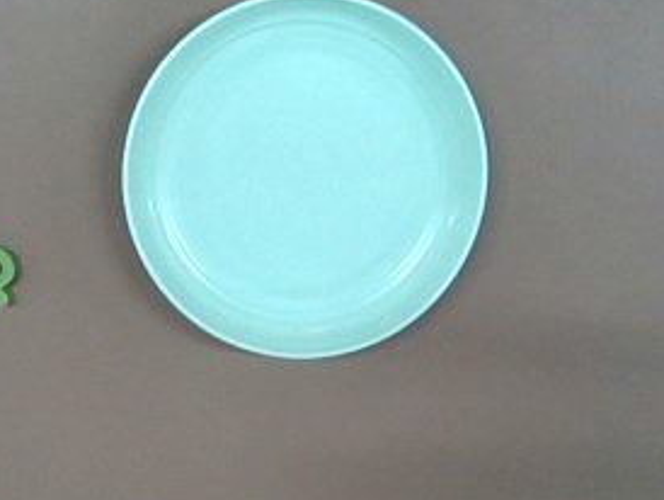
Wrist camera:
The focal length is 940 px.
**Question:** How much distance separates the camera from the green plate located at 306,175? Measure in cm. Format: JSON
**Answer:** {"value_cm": 53.5}

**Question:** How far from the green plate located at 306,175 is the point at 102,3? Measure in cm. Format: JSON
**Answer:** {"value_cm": 14.5}

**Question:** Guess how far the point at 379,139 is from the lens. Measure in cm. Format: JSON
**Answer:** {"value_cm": 53.5}

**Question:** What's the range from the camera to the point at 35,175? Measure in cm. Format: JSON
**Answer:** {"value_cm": 52.3}

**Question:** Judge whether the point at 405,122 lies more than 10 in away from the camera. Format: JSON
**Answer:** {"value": true}

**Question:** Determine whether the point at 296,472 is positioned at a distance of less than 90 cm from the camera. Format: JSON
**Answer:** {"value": true}

